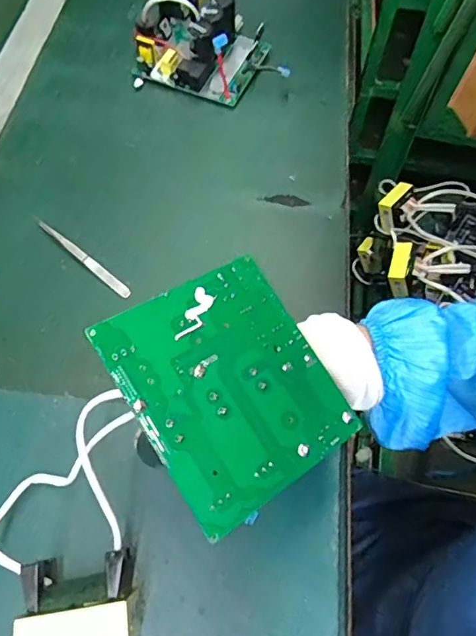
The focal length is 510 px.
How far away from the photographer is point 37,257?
499 millimetres

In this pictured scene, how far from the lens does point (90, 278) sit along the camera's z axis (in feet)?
1.592

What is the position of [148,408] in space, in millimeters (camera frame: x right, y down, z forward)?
(-51, 51, 289)

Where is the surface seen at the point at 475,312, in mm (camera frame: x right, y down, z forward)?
(180, -5, 378)

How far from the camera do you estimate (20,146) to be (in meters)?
0.567

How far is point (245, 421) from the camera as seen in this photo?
0.995 feet

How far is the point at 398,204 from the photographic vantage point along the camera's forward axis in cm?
80.6

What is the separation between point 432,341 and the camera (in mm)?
354

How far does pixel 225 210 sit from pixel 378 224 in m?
0.387

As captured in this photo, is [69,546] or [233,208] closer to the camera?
[69,546]

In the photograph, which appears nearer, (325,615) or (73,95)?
(325,615)

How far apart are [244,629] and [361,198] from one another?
2.944 ft

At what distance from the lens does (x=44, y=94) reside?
60.9cm

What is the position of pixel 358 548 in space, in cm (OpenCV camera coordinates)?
(12.4, 23.5, 51.3)

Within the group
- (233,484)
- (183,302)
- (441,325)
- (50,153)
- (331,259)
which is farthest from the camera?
(50,153)

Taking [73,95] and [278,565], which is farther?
[73,95]

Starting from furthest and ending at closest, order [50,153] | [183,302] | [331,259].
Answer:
[50,153] > [331,259] > [183,302]

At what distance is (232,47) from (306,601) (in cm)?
61.8

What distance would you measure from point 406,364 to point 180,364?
161 millimetres

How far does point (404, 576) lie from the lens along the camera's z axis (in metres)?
0.441

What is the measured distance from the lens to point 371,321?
1.269ft

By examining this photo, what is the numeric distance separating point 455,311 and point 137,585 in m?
0.308

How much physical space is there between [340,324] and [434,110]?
0.541 metres
